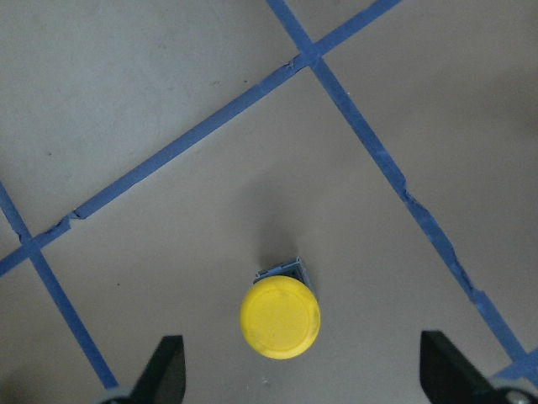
<question>What's the distance to the yellow cap at (281, 317) from the camera position (cm)? Reply in plain English.</question>
<answer>The camera sees the yellow cap at (281, 317) at a depth of 19.4 centimeters.</answer>
<question>Is the width of the yellow cap at (281, 317) above 2.1 centimeters? True or false?</question>
<answer>true</answer>
